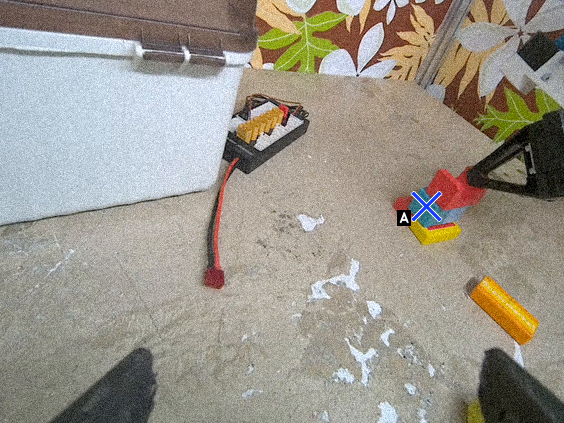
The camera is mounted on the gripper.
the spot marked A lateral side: right
